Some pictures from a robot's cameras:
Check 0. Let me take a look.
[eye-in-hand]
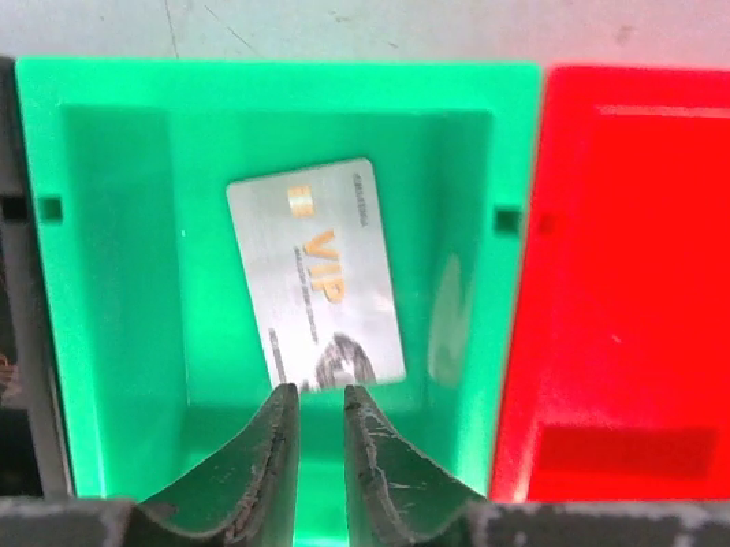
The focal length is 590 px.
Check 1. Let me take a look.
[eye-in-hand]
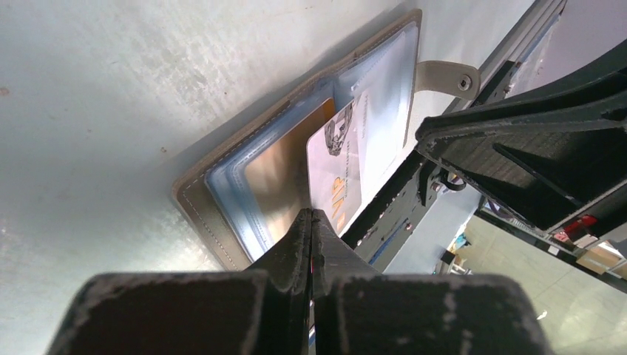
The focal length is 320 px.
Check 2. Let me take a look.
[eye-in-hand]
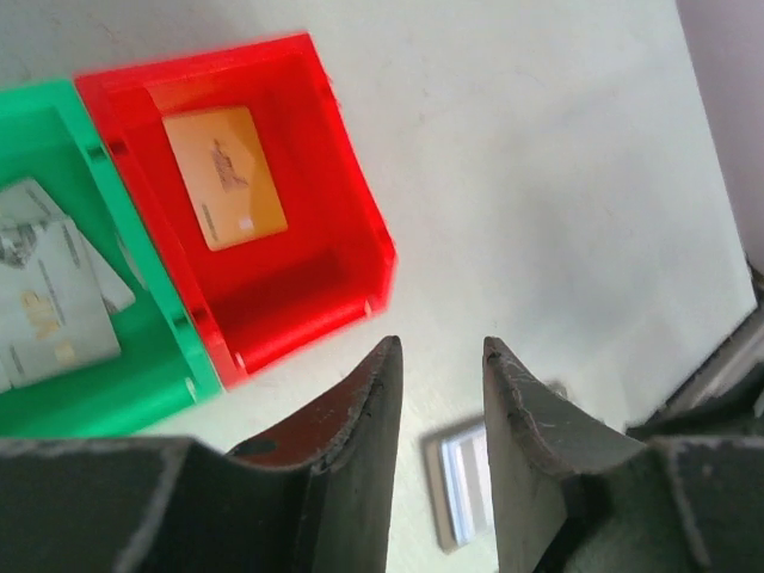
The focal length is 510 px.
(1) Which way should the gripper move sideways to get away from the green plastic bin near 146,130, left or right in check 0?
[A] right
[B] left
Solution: A
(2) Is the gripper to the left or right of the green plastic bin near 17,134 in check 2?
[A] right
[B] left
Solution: A
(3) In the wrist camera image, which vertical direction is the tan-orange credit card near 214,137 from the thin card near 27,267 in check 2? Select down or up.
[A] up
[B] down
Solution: A
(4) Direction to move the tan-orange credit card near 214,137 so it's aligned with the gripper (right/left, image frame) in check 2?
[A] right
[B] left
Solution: A
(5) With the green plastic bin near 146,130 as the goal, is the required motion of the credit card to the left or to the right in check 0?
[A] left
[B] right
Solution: A
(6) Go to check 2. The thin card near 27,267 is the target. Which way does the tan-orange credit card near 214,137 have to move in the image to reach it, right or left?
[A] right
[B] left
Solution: B
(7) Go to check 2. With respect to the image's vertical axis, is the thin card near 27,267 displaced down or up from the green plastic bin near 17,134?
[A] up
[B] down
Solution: B
